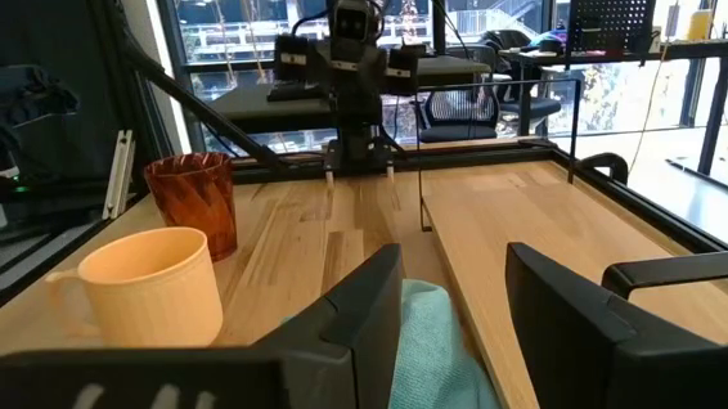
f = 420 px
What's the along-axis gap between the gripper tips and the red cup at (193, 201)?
Approx. 31.4 cm.
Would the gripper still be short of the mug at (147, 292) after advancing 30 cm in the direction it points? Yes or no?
No
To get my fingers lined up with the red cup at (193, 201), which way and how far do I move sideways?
Estimate: 25.2 cm left.
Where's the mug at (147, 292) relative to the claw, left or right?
The answer is left.
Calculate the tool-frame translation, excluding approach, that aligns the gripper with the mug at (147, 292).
Move the gripper 19.9 cm left and 11.2 cm down.
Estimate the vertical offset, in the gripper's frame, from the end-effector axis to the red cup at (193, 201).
Shift 11.2 cm down.
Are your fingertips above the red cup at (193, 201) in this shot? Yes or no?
No.
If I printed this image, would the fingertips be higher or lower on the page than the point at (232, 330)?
The fingertips are higher in the image.
